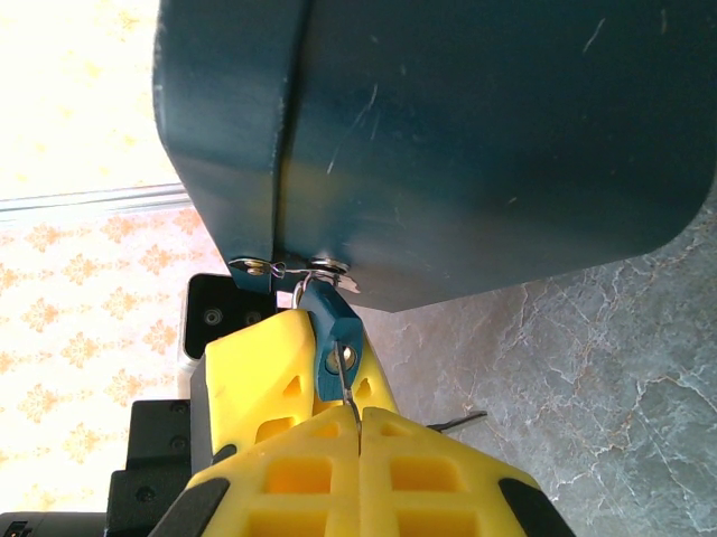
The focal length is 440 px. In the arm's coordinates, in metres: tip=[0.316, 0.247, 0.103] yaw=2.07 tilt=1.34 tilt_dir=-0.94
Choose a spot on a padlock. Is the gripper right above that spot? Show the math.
Padlock: at (331, 323)
Going straight down, the gripper lands at: (697, 358)
Error right in the picture ≈ -0.027 m
Error up in the picture ≈ 0.008 m
Picture right, in the arm's axes = (cos(yaw), sin(yaw)) = (cos(2.07), sin(2.07)) = (-0.479, 0.878)
Picture up, in the arm's axes = (-sin(yaw), cos(yaw)) = (-0.878, -0.479)
Move = error right × picture right + error up × picture up = -0.027 × (-0.479, 0.878) + 0.008 × (-0.878, -0.479) = (0.006, -0.028) m
New position = tip + move = (0.316, 0.247) + (0.006, -0.028) = (0.322, 0.219) m
Length of the move = √(0.006² + (-0.028)²) = 0.029 m
Lined up (within 0.02 m)? 0.029 ≥ 0.02, so no
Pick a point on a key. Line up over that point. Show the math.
Key: at (347, 386)
Going straight down, the gripper lands at: (697, 358)
Error right in the picture ≈ -0.020 m
Error up in the picture ≈ -0.009 m
Picture right, in the arm's axes = (cos(yaw), sin(yaw)) = (cos(2.07), sin(2.07)) = (-0.479, 0.878)
Picture up, in the arm's axes = (-sin(yaw), cos(yaw)) = (-0.878, -0.479)
Move = error right × picture right + error up × picture up = -0.020 × (-0.479, 0.878) + (-0.009) × (-0.878, -0.479) = (0.017, -0.013) m
New position = tip + move = (0.316, 0.247) + (0.017, -0.013) = (0.333, 0.234) m
Length of the move = √(0.017² + (-0.013)²) = 0.021 m
Lined up before the move (within 0.02 m)? 0.021 ≥ 0.02, so no
